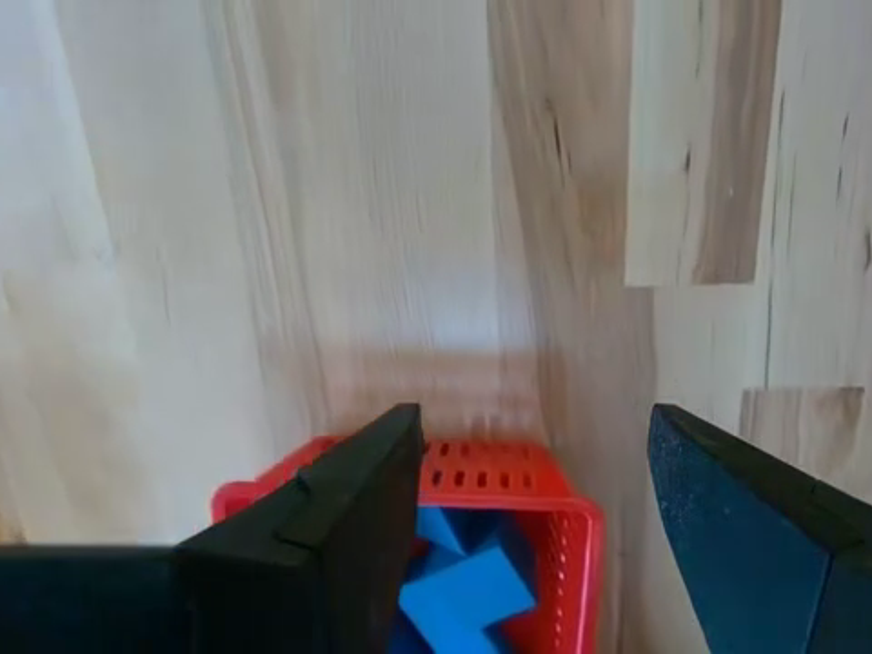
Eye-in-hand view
Your fingertips get to the blue wooden blocks at (458, 591) if you move the hand 2.2 cm left, 10.5 cm down and 7.1 cm forward.
